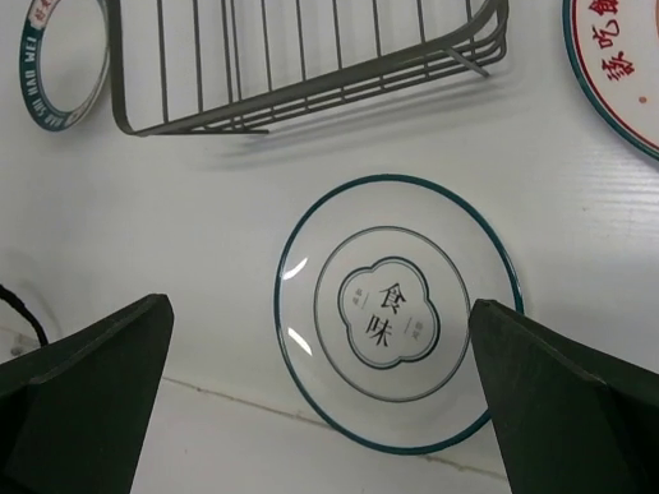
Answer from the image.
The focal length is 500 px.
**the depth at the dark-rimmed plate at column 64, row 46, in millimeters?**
550 mm

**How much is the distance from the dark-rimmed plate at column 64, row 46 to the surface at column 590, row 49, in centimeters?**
53.5 cm

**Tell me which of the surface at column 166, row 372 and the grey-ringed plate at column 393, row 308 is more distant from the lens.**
the surface at column 166, row 372

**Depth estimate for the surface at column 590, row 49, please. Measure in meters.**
0.262 m

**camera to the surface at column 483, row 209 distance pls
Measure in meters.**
0.308 m

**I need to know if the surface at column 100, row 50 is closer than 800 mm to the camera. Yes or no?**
yes

